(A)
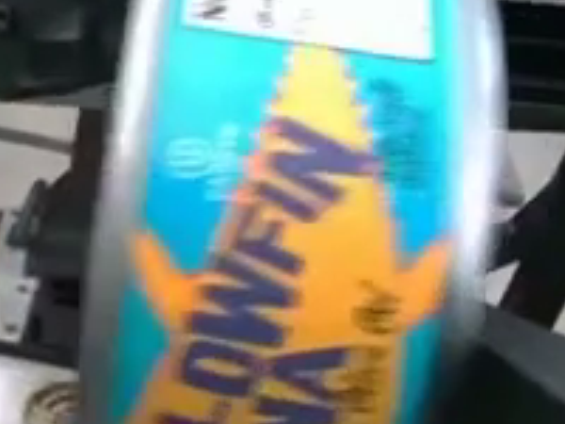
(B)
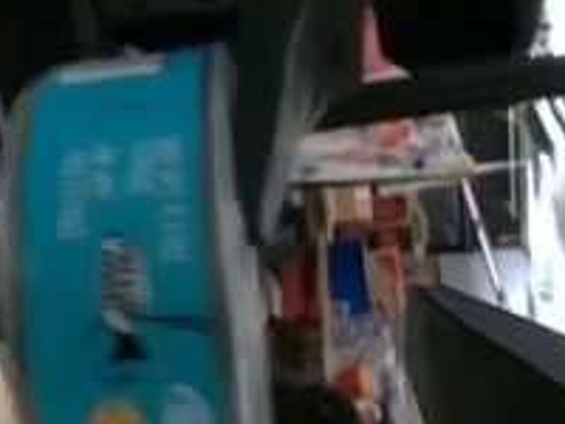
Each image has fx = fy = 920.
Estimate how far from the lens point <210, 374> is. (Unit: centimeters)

About 13.1cm

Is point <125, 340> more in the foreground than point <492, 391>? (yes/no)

No

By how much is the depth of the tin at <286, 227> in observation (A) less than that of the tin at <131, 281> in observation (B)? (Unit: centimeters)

5.3cm

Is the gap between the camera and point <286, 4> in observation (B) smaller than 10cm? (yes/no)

No

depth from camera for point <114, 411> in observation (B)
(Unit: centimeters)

About 13.2cm

